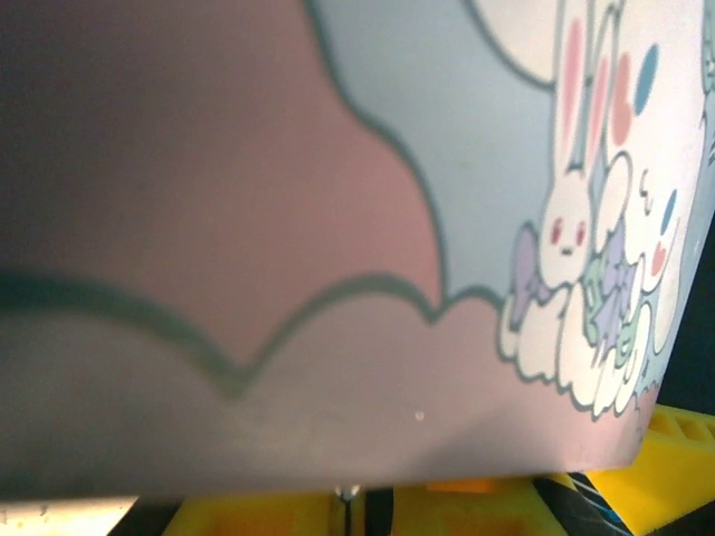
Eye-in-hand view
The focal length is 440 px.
Prompt: Tell me the distance from the viewpoint to the spot at (242, 55).
Response: 3.7 centimeters

Prompt: Work out how far the spot at (161, 354) is from the spot at (264, 442).
Response: 1.3 centimeters

Prompt: What's the distance to the spot at (179, 105) from the camera position?
Response: 3.6 centimeters

Prompt: Looking at this photo, what's the depth of the spot at (161, 354)?
Response: 3.8 centimeters

Prompt: depth of the spot at (264, 442)
Response: 4.2 centimeters

Prompt: Find out if the spot at (562, 517) is farther than 2 centimeters from the camera
(yes/no)
Response: Yes

